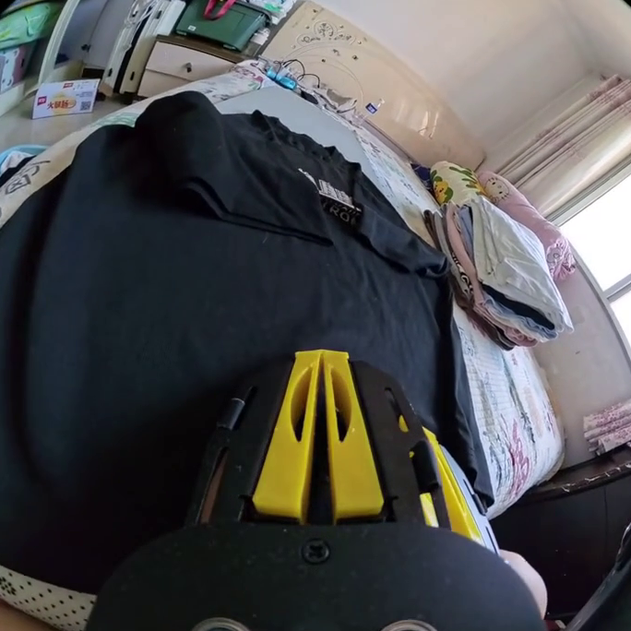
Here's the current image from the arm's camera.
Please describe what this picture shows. A gripper with yellow jaws is positioned above a black garment spread out on a bed with patterned bedding, with a stack of folded fabric items to the right beside a window.
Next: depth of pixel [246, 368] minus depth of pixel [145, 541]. Roughly 8.4 cm.
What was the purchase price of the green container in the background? The photo does not reveal its price.
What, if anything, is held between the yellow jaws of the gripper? Nothing appears to be held.
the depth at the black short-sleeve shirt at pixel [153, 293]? Roughly 14.4 cm.
